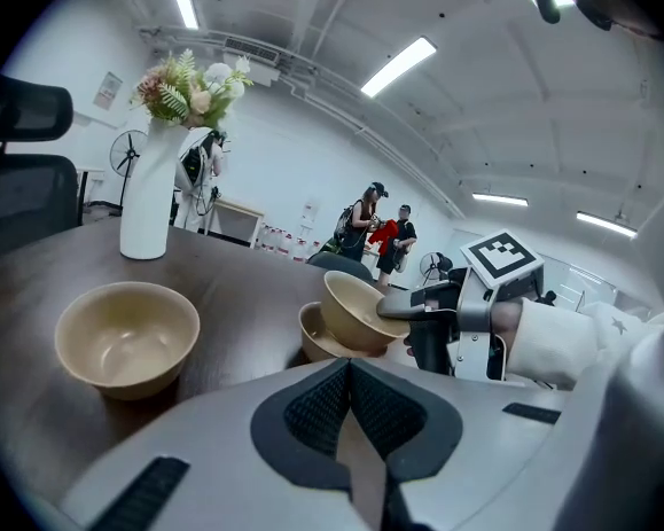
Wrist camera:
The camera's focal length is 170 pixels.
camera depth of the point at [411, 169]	311 cm
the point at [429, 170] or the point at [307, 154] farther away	The point at [429, 170]
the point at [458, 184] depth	341 cm
